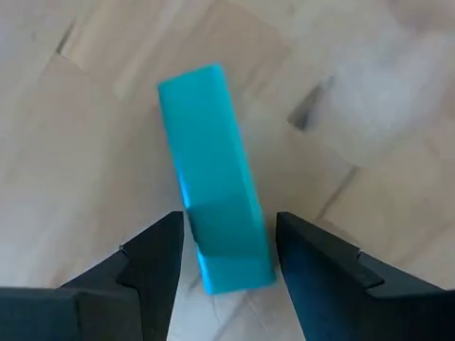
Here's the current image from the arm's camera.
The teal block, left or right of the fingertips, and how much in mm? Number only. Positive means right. -6
